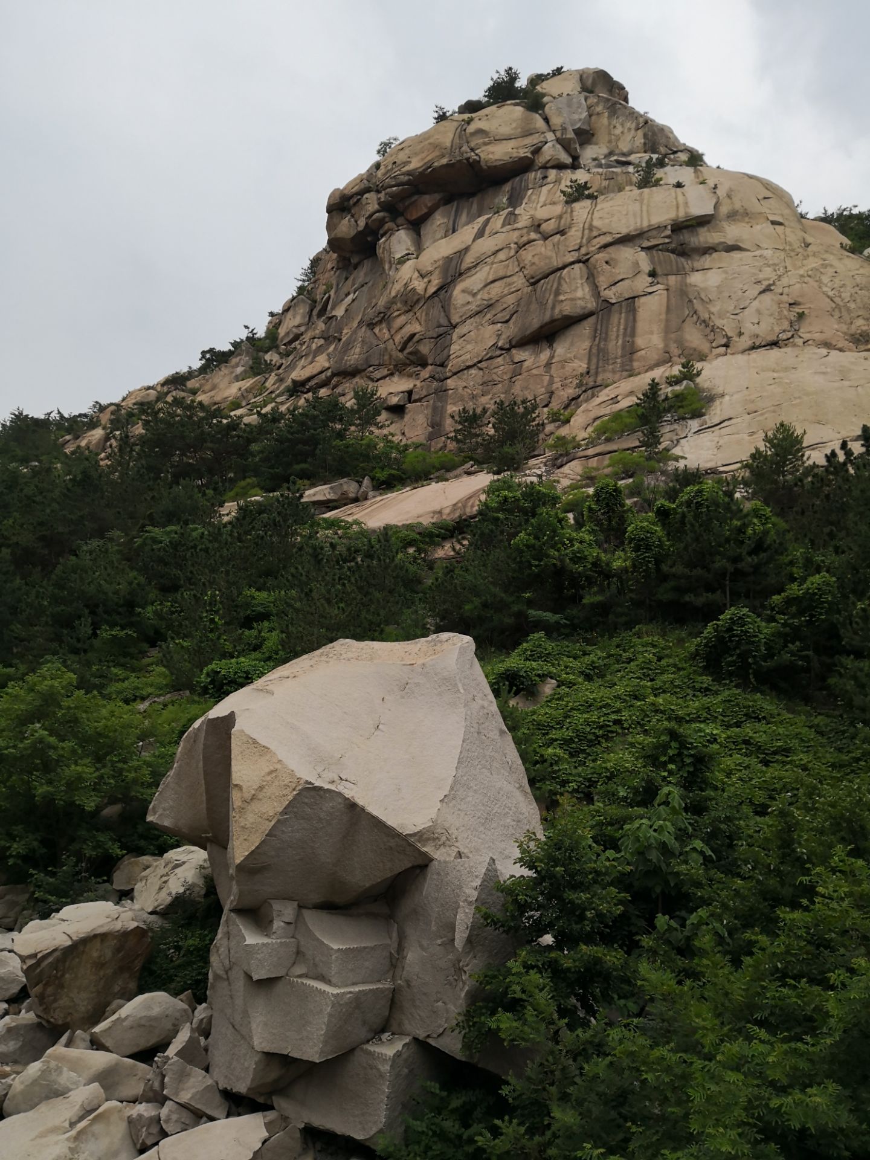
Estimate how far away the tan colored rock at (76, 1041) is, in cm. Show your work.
Edge pixels: (55, 1044), (92, 1047)
Actual size ≈ 33.7 cm
Apparent size = √((92 − 55)² + (1047 − 1044)²) = 37 px
Focal length ≈ 840 px
Distance = focal length × actual size ÷ apparent size = 840 × 33.7 ÷ 37 = 765.1 cm
